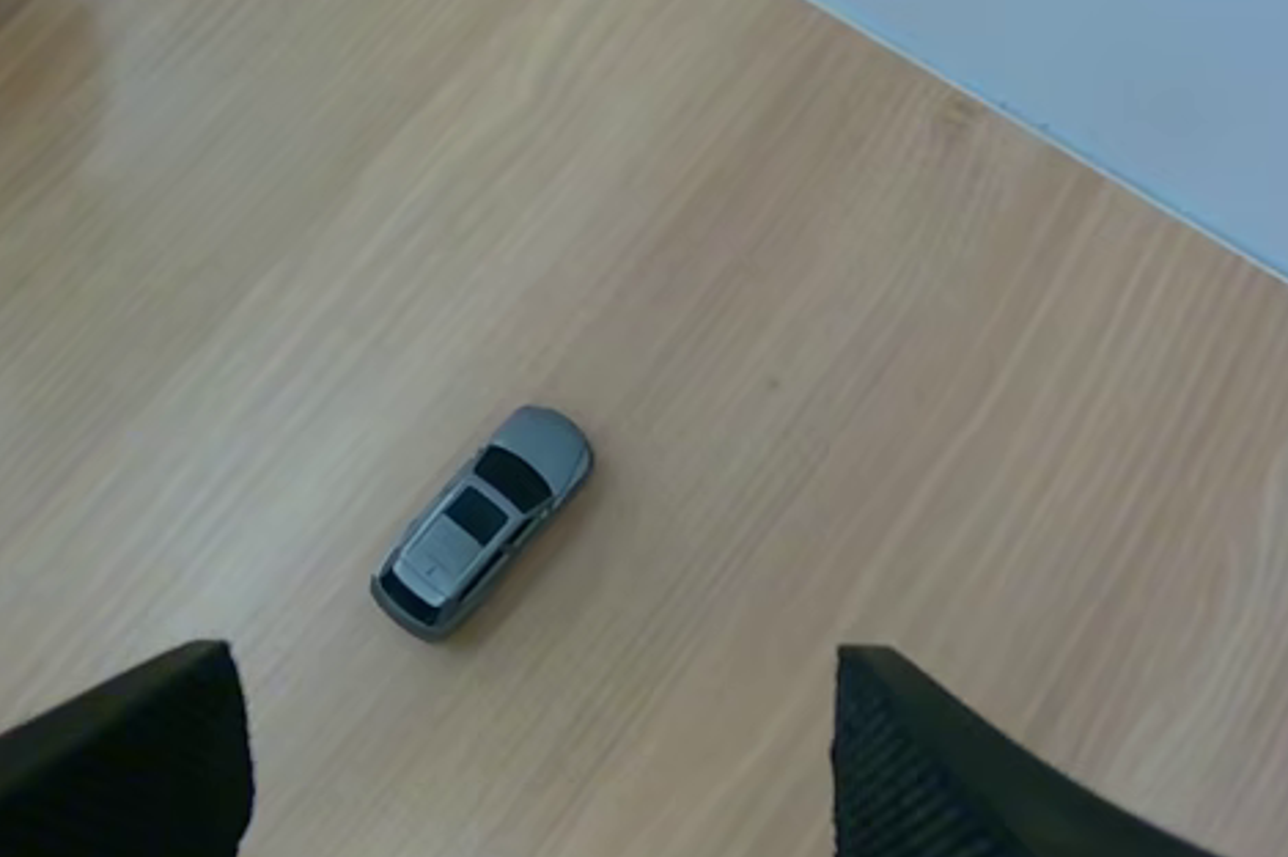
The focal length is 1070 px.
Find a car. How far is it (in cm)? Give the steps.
Location: (523, 476)
Endpoints: (396, 621), (567, 421)
Apparent size = √((567 − 396)² + (621 − 421)²) = 263 px
Physical size ≈ 6.7 cm
Depth = focal length × physical size / apparent size = 1070 × 6.7 / 263 = 27.3 cm
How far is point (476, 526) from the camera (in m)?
0.27
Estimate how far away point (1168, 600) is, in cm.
28.9
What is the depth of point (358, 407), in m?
0.30
